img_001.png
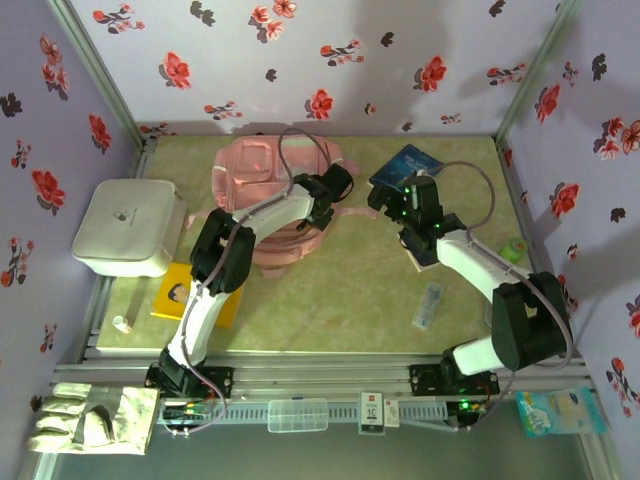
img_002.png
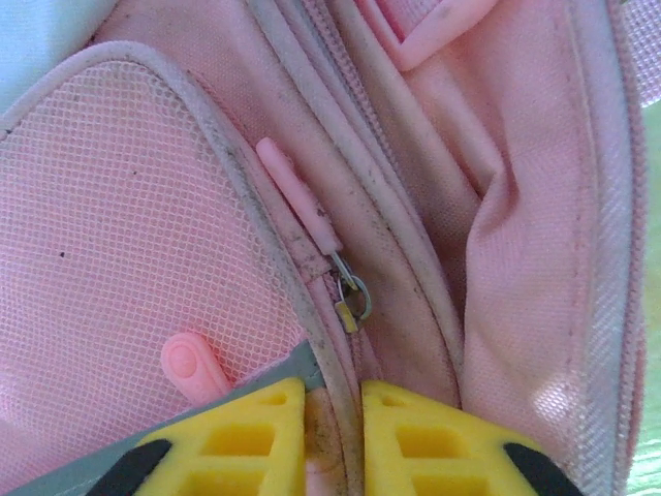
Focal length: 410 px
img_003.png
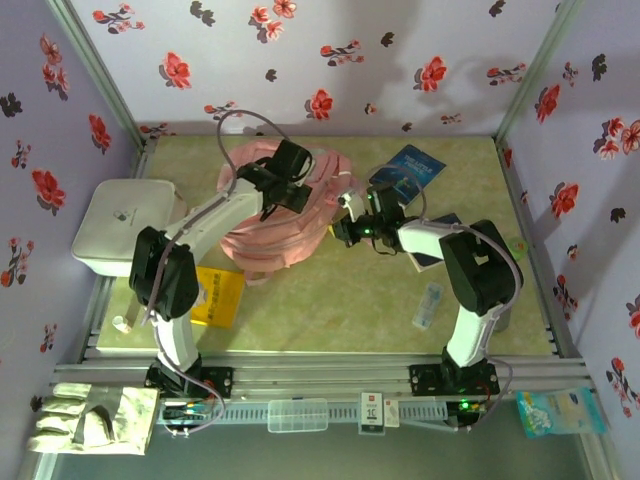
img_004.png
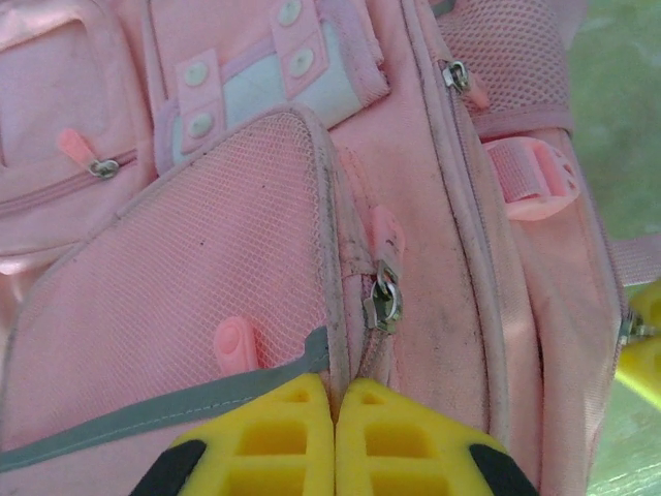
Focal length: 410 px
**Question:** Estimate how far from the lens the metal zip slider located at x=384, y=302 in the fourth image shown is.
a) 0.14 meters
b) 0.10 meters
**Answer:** b

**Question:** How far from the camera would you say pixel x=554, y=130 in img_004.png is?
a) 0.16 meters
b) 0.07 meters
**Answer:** a

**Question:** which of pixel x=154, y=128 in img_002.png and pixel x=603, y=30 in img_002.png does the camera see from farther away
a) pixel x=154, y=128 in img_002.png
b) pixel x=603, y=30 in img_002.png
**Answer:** a

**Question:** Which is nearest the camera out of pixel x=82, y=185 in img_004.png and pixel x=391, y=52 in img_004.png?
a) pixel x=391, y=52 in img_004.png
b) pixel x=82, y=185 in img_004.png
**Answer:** a

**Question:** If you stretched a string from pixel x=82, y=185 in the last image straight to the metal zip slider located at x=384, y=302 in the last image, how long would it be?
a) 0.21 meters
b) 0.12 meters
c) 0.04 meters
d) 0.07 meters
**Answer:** a

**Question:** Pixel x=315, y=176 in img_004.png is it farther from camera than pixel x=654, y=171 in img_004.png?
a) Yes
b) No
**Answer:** b

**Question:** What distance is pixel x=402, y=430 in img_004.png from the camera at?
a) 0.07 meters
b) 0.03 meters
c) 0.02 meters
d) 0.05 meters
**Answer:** a

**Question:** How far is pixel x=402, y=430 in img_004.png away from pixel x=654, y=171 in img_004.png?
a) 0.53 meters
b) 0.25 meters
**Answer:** b

